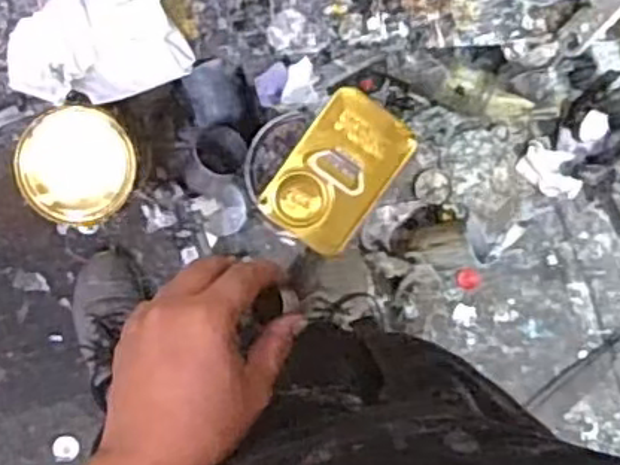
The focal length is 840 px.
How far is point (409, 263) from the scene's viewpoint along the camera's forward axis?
1321 mm

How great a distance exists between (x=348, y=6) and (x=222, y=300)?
16.50 inches

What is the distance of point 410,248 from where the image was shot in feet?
4.398

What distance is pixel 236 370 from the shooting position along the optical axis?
18.43 inches

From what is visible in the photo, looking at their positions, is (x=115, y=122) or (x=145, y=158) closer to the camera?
(x=115, y=122)

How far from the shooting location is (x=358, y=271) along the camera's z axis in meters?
1.350

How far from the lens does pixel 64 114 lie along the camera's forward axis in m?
1.081

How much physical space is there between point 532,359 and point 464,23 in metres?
0.756

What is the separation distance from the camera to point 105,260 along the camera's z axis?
1329 mm

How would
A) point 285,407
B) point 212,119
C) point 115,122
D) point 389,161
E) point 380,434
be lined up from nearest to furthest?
1. point 380,434
2. point 285,407
3. point 389,161
4. point 115,122
5. point 212,119

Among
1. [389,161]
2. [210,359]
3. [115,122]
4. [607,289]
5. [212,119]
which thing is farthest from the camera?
[607,289]

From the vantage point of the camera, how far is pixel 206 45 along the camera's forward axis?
78.7cm

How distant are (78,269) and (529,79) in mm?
766

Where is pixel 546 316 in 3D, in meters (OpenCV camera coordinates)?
(0.384, 0.135, 1.416)

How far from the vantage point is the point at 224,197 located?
4.384ft

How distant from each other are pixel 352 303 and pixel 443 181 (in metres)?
0.252

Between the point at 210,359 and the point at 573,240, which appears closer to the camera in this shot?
the point at 210,359

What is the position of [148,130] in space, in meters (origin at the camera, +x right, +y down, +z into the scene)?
(-0.254, -0.160, 1.303)

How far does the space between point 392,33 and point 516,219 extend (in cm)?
67.3

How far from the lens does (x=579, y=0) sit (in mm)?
814

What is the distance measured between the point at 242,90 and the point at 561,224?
56.4 cm

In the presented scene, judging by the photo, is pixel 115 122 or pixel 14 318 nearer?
pixel 115 122

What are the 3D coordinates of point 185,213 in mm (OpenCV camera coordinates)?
(-196, -30, 1316)
